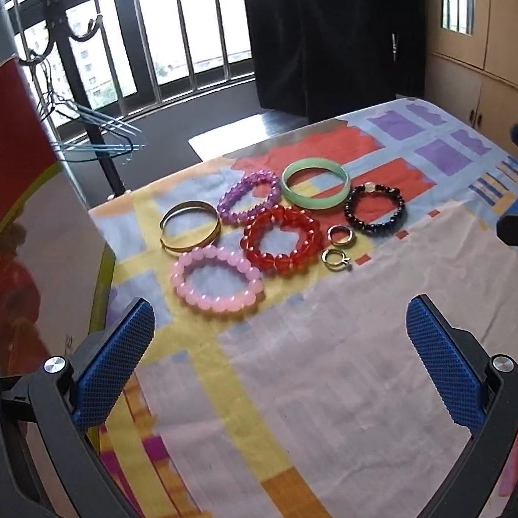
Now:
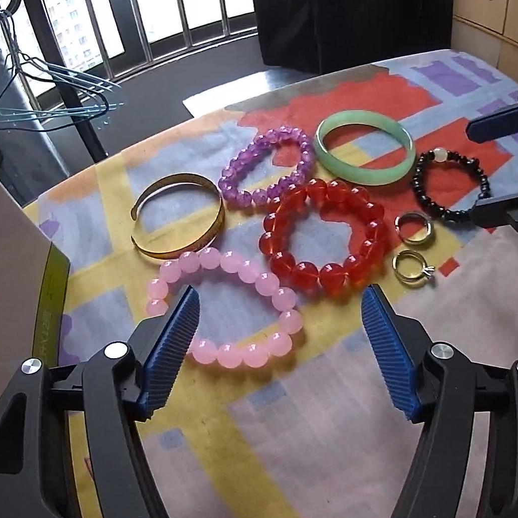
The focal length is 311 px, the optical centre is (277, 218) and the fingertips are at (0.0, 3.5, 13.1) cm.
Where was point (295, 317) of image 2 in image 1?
[258, 283]
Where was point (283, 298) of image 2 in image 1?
[252, 273]
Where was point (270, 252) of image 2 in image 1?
[246, 248]
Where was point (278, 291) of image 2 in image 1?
[249, 269]
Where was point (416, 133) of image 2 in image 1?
[356, 172]
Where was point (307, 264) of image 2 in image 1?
[267, 254]
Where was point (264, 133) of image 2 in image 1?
[248, 175]
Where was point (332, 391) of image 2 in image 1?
[278, 327]
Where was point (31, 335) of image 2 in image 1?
[92, 297]
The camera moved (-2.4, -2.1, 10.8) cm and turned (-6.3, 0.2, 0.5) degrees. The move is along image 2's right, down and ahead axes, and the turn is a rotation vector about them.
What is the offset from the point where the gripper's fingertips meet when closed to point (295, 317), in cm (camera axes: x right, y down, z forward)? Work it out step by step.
Match in image 1: (258, 283)
Lens distortion: small
Without the rotation = (258, 283) rotated by (6.3, -0.2, -0.5) degrees = (258, 248)
Shift in y = 248 − 317 = -69 px
Pixels from centre = 248 − 218 = 30 px
Depth = (focal length × move down − pixels from centre × move ahead) / shift = (311 × (-2.1) − 30 × 10.8) / (-69) = (-653.1 − 324) / (-69) = -977.1 / (-69) = 14.2 cm
Right of the camera ≈ 0.9 cm
Down from the camera ≈ 4.7 cm
Offset = (right, down, depth) − fingertips = (0.9, 4.7, 14.2) − (0.0, 3.5, 13.1) = (0.9, 1.2, 1.1) cm
Would the fingertips close on that exact spot? maybe
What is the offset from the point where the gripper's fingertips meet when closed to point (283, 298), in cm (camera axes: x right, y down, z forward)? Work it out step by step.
Match in image 1: (252, 273)
Lens distortion: small
Without the rotation = (252, 273) rotated by (6.3, -0.2, -0.5) degrees = (252, 238)
Shift in y = 238 − 298 = -60 px
Pixels from centre = 238 − 218 = 20 px
Depth = (focal length × move down − pixels from centre × move ahead) / shift = (311 × (-2.1) − 20 × 10.8) / (-60) = (-653.1 − 216) / (-60) = -869.1 / (-60) = 14.5 cm
Right of the camera = (x − centre x) × depth / focal length = (283 − 277) × 14.5 / 311 = 0.3 cm
Down from the camera = (y − centre y) × depth / focal length = (298 − 218) × 14.5 / 311 = 3.7 cm
Offset = (right, down, depth) − fingertips = (0.3, 3.7, 14.5) − (0.0, 3.5, 13.1) = (0.3, 0.2, 1.4) cm
Would the fingertips close on that exact spot? maybe
